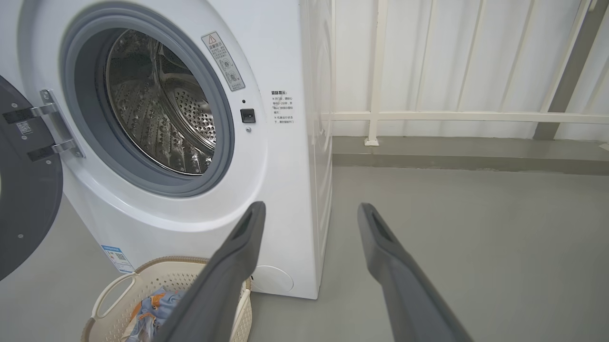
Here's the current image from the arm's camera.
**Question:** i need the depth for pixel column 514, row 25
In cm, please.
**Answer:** About 89.9 cm.

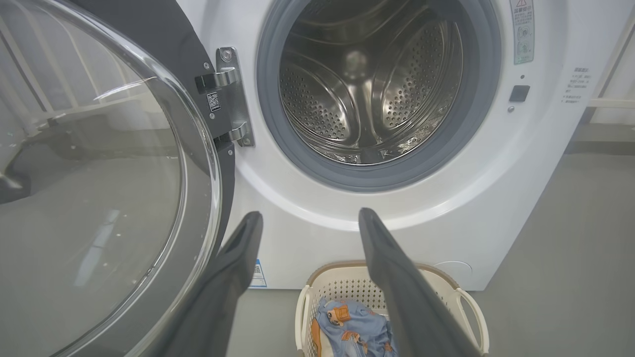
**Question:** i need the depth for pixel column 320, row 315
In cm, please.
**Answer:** About 45.2 cm.

